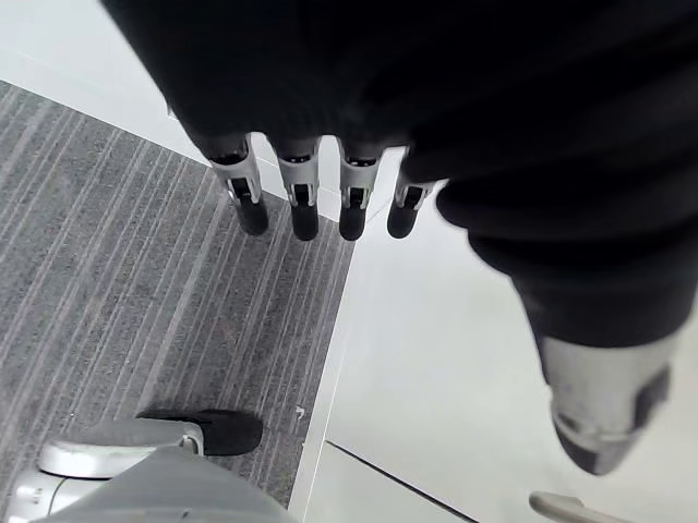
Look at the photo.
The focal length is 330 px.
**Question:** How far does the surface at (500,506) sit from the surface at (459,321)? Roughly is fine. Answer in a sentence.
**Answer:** The direct distance between the surface at (459,321) and the surface at (500,506) works out to 173 millimeters.

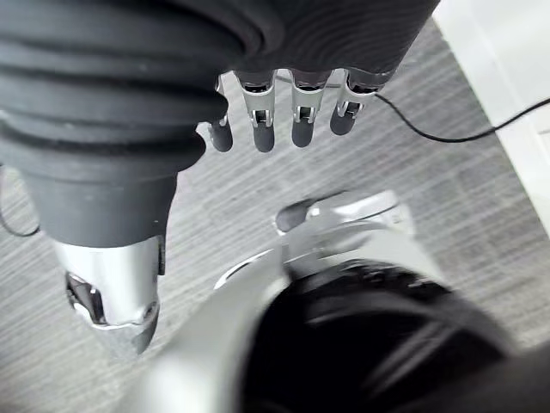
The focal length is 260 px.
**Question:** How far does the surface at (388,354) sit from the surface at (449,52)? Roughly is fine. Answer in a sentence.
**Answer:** The direct distance between the surface at (449,52) and the surface at (388,354) works out to 720 millimeters.

